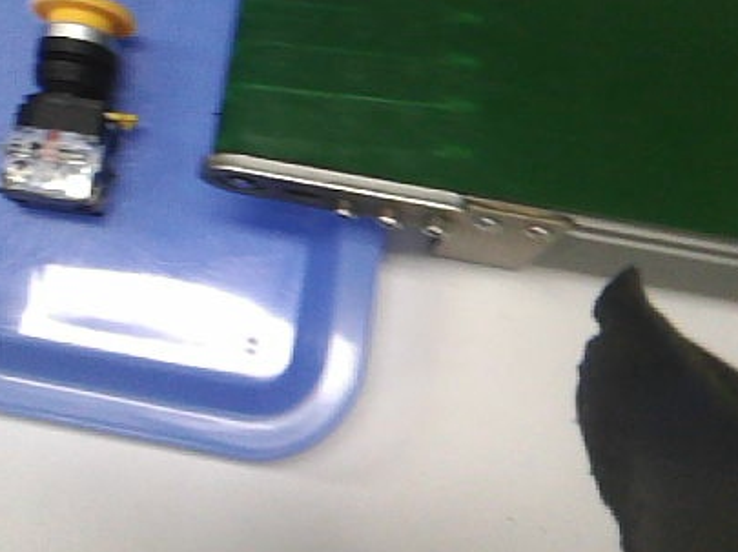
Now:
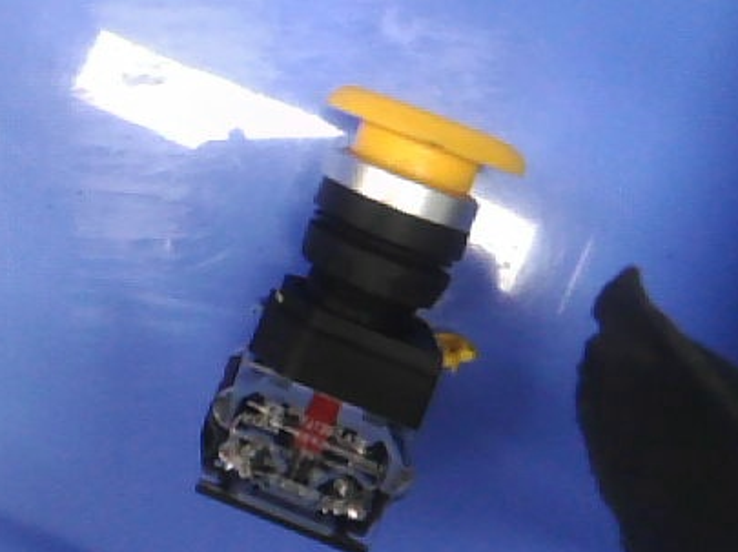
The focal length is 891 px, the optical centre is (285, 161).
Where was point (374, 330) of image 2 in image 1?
[73, 97]
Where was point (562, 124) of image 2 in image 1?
[170, 12]
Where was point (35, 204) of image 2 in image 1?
out of view
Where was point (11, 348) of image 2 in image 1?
out of view
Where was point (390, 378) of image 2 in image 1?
[83, 115]
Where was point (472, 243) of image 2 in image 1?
[138, 77]
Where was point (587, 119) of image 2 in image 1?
[182, 7]
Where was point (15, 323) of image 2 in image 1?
out of view
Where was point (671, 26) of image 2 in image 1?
out of view
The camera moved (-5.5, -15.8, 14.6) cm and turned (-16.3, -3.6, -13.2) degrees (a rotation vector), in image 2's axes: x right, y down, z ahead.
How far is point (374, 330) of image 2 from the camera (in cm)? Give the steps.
Same point in image 1: (73, 97)
Lens distortion: small
With the camera's turn undone = (73, 97) rotated by (16.3, 3.6, 13.2) degrees = (170, -210)
Parallax in y = -210 - 330 = -540 px
Pixels from centre = -210 - 161 = -371 px
Depth = (focal length * move down - pixels from centre * move ahead) / parallax = (891 * (-15.8) - (-371) * 14.6) / (-540) = (-14077.8 - (-5416.6)) / (-540) = -8661.2 / (-540) = 16.0 cm
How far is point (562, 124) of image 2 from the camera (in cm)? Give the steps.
Same point in image 1: (170, 12)
Lens distortion: small
With the camera's turn undone = (170, 12) rotated by (16.3, 3.6, 13.2) degrees = (289, -285)
Parallax in y = -285 - 124 = -409 px
Pixels from centre = -285 - 161 = -446 px
Depth = (focal length * move down - pixels from centre * move ahead) / parallax = (891 * (-15.8) - (-446) * 14.6) / (-409) = (-14077.8 - (-6511.6)) / (-409) = -7566.2 / (-409) = 18.5 cm
